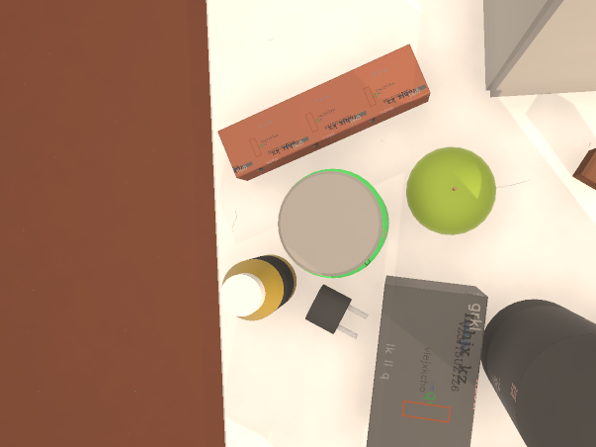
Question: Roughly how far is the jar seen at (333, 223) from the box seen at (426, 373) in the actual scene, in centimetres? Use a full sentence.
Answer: Taking depth into account, the jar seen at (333, 223) and the box seen at (426, 373) are 13.5 cm apart.

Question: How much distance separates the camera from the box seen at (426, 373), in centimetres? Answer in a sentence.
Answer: The camera's distance to the box seen at (426, 373) comes out to 44.3 cm.

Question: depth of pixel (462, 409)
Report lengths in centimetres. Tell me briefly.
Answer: Pixel (462, 409) lies at roughly 43.9 cm from the camera.

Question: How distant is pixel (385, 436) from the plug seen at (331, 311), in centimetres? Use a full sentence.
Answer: Measured in 3D, the distance from the plug seen at (331, 311) to pixel (385, 436) is 10.9 cm.

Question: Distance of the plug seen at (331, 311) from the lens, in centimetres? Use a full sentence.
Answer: The scene depth at the plug seen at (331, 311) is 50.5 cm.

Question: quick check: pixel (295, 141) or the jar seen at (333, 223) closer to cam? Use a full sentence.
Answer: Of the two, pixel (295, 141) and the jar seen at (333, 223), the one nearest the camera is the jar seen at (333, 223).

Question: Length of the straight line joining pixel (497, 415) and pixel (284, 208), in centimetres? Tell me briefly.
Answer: The 3D distance between pixel (497, 415) and pixel (284, 208) comes to 26.2 cm.

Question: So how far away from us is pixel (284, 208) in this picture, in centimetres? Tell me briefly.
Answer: The scene depth at pixel (284, 208) is 41.3 cm.

